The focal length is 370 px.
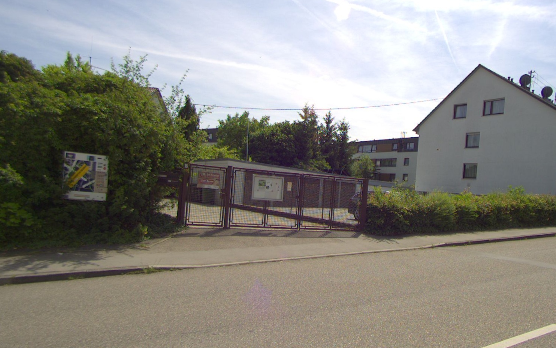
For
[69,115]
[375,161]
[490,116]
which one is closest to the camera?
[69,115]

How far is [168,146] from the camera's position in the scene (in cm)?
976

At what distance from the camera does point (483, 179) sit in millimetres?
30669

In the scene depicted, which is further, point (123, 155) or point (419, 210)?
point (419, 210)

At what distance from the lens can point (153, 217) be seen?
9.81 m

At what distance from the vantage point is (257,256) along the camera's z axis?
8.00m

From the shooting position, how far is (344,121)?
41250mm

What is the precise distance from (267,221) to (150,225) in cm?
383

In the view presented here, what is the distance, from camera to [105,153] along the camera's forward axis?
8.80 metres

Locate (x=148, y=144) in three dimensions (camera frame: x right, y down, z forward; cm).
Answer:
(-295, -62, 866)

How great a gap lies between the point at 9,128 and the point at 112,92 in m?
2.15

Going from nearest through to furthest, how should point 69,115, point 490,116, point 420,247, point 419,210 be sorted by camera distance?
point 69,115, point 420,247, point 419,210, point 490,116

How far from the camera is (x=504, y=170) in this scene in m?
29.4

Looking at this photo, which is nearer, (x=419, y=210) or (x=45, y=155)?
(x=45, y=155)

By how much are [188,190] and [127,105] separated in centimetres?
249

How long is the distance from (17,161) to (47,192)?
98 centimetres

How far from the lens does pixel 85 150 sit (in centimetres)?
908

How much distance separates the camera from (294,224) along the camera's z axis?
10.9 meters

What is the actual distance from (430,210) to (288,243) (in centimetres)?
578

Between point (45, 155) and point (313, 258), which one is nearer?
point (313, 258)

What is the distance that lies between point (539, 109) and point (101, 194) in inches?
1228

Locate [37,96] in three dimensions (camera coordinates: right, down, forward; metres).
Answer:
(-5.38, -1.66, 8.71)

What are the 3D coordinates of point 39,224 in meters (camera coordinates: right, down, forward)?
(-5.18, 1.06, 8.32)
